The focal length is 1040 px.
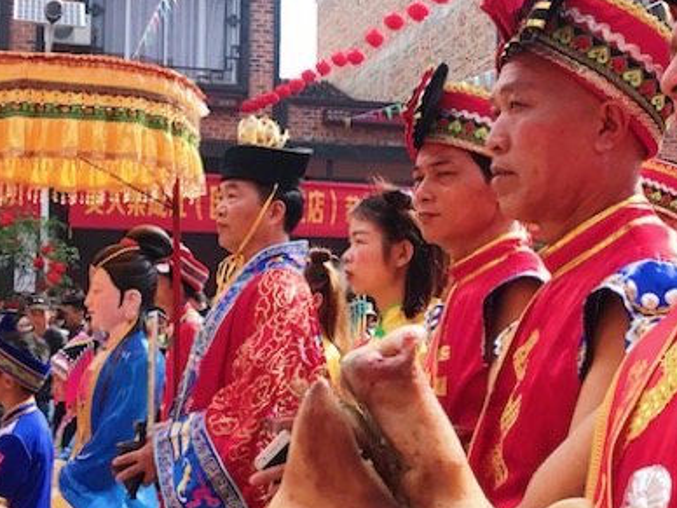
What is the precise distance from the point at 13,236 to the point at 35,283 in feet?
2.37

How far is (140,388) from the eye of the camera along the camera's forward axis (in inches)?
213

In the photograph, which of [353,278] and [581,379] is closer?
[581,379]

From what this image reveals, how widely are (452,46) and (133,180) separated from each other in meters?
16.3

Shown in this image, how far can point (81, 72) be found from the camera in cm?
453

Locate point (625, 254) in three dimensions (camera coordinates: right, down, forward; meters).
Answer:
(0.65, 0.00, 2.34)

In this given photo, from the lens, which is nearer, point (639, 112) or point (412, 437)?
point (412, 437)

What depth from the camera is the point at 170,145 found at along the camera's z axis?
15.5ft

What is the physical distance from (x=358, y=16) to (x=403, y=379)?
2687cm

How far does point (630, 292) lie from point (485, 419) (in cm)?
66

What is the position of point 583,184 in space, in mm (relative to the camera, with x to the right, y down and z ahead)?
(575, -164, 2420)

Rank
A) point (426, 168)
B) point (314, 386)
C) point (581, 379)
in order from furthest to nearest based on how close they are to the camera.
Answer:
point (426, 168) > point (581, 379) > point (314, 386)

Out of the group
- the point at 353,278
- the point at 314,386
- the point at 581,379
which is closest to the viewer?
the point at 314,386

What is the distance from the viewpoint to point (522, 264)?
3293mm

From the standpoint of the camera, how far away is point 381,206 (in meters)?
4.59

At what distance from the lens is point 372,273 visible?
179 inches

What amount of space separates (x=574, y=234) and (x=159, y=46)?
651 inches

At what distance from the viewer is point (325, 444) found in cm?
111

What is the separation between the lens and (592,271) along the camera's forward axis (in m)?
2.35

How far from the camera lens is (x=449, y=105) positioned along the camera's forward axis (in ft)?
11.6

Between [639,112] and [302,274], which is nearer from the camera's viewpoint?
[639,112]

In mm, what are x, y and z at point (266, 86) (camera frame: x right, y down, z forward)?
(-1255, -2917, 18152)

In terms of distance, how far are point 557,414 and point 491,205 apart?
4.12ft
